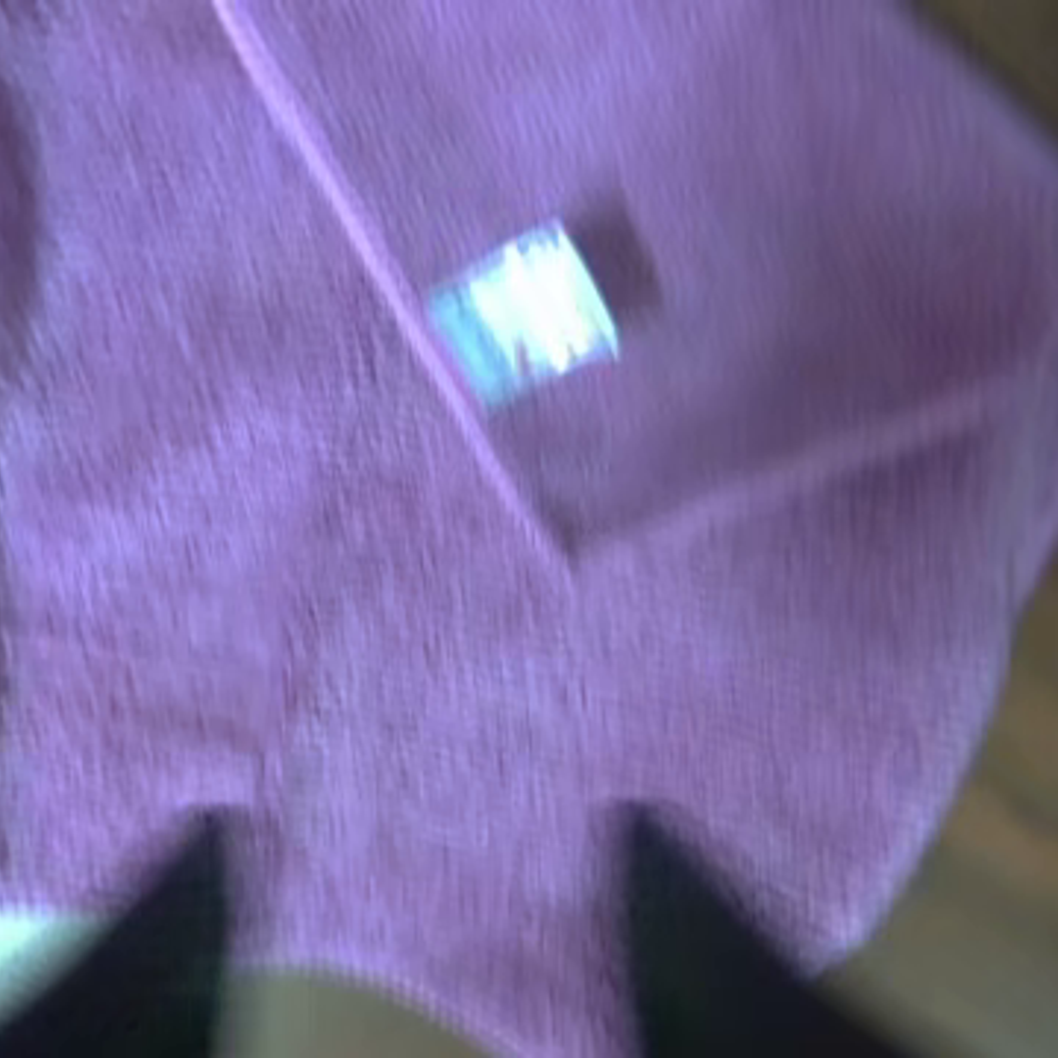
The breadth of the small white tag is about three centimetres.
The picture puts the mauve cloth at a depth of nineteen centimetres.
